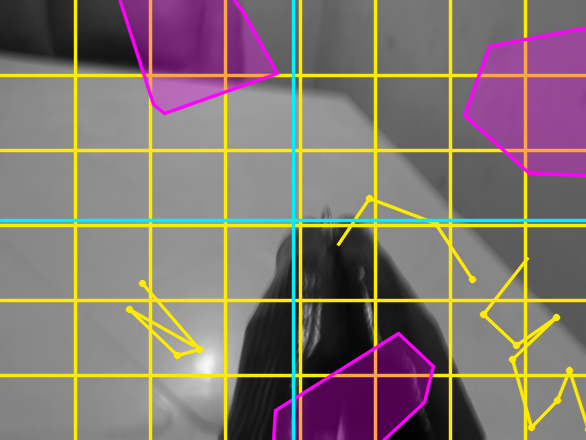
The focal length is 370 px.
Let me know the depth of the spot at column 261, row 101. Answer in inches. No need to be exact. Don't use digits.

Twenty-eight inches.

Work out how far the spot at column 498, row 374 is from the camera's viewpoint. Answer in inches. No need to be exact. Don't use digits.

Seven inches.

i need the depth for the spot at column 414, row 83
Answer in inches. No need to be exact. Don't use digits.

Thirty-one inches.

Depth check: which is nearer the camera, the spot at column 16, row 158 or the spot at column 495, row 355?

The spot at column 495, row 355.

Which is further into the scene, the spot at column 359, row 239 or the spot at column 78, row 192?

The spot at column 78, row 192.

